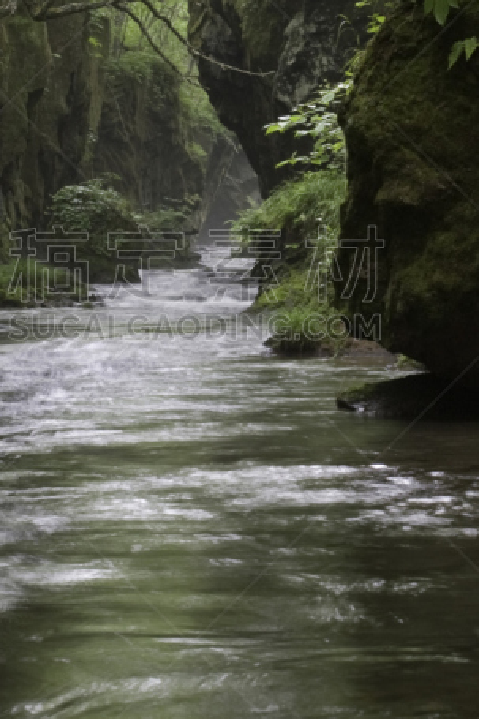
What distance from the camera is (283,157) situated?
64.1 feet

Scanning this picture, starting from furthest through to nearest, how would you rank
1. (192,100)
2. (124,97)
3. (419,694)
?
(192,100) → (124,97) → (419,694)

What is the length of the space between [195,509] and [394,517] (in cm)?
80

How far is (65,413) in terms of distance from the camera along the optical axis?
670cm

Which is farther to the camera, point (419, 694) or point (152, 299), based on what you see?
point (152, 299)

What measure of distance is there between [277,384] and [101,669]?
5683 mm

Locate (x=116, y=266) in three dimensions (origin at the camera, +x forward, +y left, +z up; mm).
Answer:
(25231, 3237, 2452)

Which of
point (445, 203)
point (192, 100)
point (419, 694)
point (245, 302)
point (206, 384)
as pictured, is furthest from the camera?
point (192, 100)

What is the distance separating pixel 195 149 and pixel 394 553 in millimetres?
40173

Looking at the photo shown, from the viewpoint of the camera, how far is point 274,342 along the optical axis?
10.7 m

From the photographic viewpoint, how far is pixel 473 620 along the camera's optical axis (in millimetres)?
2679

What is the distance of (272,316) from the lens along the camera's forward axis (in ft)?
41.9

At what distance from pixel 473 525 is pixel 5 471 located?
2.25 metres

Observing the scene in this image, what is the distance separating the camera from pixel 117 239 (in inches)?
994

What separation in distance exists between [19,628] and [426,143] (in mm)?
3941

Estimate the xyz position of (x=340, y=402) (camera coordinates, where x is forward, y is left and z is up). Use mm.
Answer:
(6681, -686, -285)

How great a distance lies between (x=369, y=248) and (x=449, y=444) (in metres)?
1.40

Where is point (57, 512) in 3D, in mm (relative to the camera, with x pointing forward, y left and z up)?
(3929, 733, -615)

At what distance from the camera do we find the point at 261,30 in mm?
19028

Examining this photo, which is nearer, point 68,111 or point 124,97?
point 68,111

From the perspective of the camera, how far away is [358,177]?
602cm

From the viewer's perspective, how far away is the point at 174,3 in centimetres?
3544

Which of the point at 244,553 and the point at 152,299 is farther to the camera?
the point at 152,299
